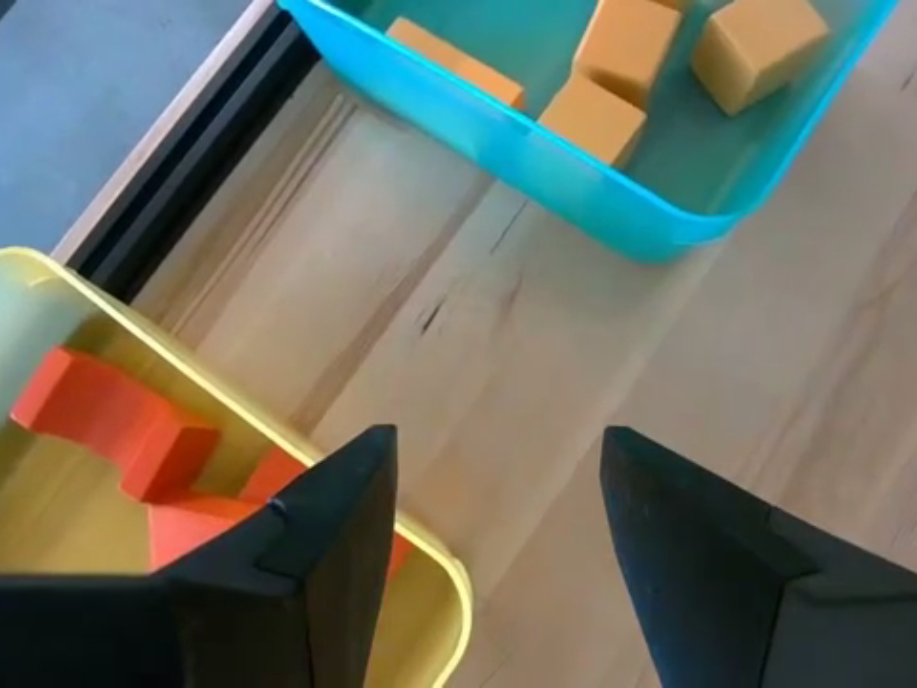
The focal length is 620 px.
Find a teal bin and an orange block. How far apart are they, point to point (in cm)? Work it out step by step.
Teal bin: at (705, 169), depth ≈ 23.9 cm
Orange block: at (86, 404), depth ≈ 22.3 cm
Offset across the image ≈ 24.7 cm
Depth offset = 23.9 - 22.3 = 1.6 cm
Total distance = sqrt(offset across the image^2 + depth offset^2) = sqrt(24.7^2 + 1.6^2) = 24.8 cm
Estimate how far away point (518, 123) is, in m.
0.18
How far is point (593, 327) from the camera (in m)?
0.23
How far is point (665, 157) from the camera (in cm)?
24.1
